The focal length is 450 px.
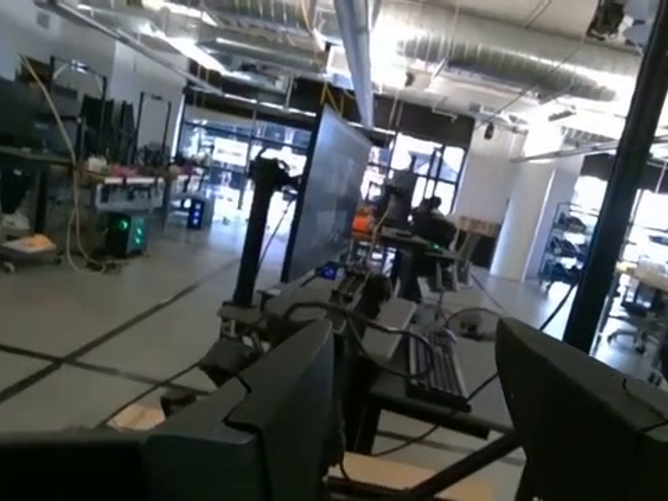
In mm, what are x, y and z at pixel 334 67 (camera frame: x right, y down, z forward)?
(17, -2058, 5094)

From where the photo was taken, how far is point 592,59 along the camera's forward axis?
12.389 ft

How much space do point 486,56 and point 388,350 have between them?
12.274ft

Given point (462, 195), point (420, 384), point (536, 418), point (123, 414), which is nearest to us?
point (536, 418)

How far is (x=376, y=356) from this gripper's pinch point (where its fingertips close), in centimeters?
101.8

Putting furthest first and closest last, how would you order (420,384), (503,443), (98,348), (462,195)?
(462,195), (98,348), (420,384), (503,443)

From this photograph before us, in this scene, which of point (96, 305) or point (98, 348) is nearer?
point (98, 348)

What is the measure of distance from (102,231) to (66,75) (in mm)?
1637

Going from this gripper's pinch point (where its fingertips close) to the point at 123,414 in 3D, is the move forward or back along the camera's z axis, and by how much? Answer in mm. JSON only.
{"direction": "forward", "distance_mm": 783}

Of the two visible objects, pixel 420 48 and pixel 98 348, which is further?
pixel 420 48

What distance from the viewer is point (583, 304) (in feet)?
2.123

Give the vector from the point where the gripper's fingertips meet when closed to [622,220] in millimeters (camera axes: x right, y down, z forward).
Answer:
(401, -64, 513)

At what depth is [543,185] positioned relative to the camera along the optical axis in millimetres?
5305

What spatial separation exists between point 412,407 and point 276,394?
40.73 inches

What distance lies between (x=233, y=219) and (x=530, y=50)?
12.603 ft

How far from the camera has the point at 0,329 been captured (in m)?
2.817

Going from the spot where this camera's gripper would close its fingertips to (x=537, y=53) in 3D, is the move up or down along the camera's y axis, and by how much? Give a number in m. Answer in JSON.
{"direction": "up", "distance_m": 1.768}

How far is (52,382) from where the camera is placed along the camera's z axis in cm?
238.9

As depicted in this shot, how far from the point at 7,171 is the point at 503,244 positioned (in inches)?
199.80

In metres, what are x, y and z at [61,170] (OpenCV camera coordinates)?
(-2.317, -0.684, 4.028)

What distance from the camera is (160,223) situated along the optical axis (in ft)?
18.366

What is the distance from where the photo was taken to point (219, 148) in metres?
5.752

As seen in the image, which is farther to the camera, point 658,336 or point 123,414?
point 658,336

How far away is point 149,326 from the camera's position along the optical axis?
128.90 inches

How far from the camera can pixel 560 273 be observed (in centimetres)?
520.2

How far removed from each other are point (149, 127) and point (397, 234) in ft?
11.368

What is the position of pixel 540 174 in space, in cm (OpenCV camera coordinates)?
(252.9, -92.7, 531.9)
